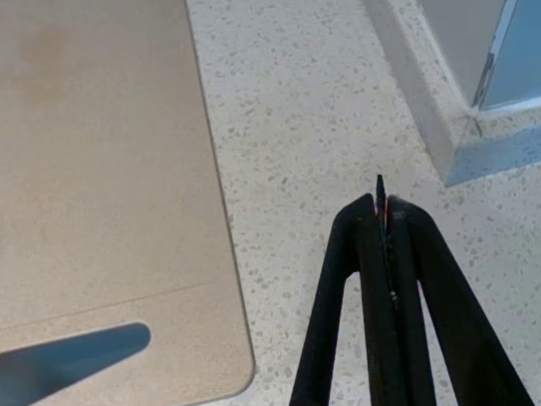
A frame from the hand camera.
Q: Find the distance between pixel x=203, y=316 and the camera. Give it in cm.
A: 32.9
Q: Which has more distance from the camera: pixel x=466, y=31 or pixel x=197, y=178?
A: pixel x=197, y=178
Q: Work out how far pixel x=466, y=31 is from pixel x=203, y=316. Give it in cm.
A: 19.6
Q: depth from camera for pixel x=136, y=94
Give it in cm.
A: 40.0
